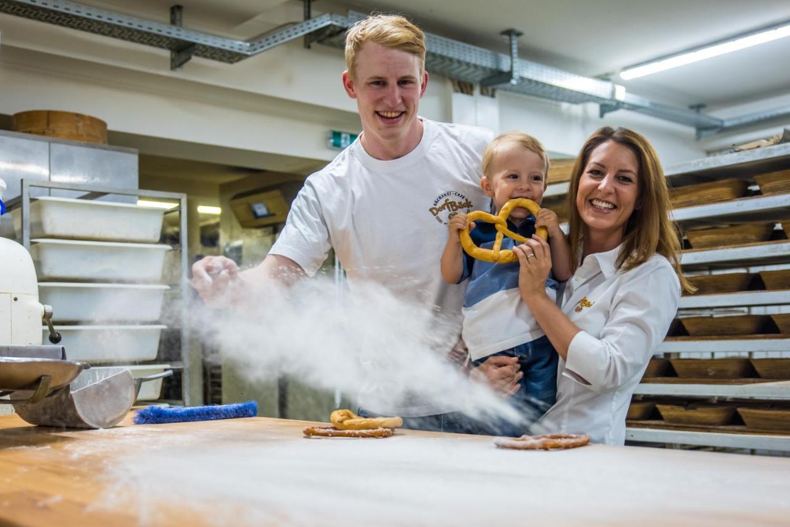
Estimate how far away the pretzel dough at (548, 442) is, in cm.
156.5
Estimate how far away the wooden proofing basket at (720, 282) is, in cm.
401.2
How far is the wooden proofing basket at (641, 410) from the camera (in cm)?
419.9
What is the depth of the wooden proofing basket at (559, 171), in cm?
446.9
